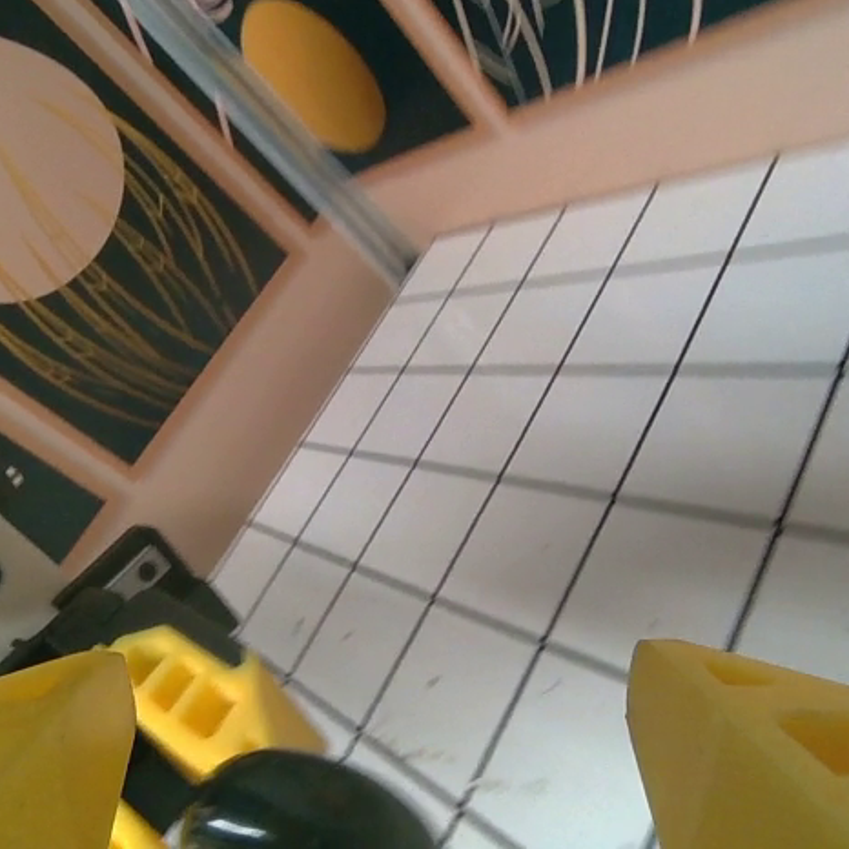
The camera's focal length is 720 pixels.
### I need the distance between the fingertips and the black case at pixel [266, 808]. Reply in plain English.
Straight-line range from the fingertips to the black case at pixel [266, 808]: 3.9 centimeters.

